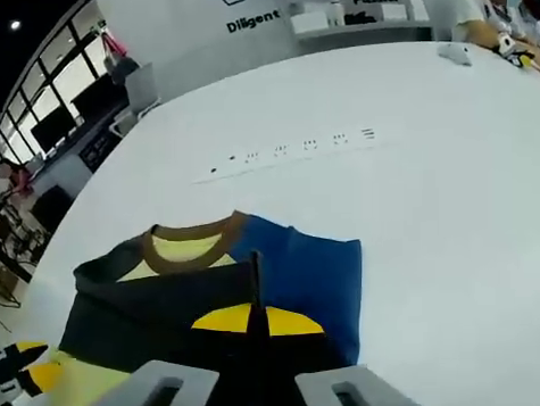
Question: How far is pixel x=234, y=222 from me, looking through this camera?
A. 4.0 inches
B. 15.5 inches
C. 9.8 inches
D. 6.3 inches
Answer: C. 9.8 inches

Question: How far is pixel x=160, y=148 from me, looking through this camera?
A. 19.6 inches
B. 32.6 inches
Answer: A. 19.6 inches

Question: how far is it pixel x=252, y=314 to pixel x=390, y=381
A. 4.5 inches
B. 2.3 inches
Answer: A. 4.5 inches

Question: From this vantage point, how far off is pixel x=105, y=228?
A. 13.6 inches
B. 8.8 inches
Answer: A. 13.6 inches

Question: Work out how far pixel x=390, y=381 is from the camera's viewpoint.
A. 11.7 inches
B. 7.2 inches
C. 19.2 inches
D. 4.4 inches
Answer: D. 4.4 inches

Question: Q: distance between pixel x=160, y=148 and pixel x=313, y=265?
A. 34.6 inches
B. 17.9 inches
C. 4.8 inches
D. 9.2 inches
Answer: B. 17.9 inches

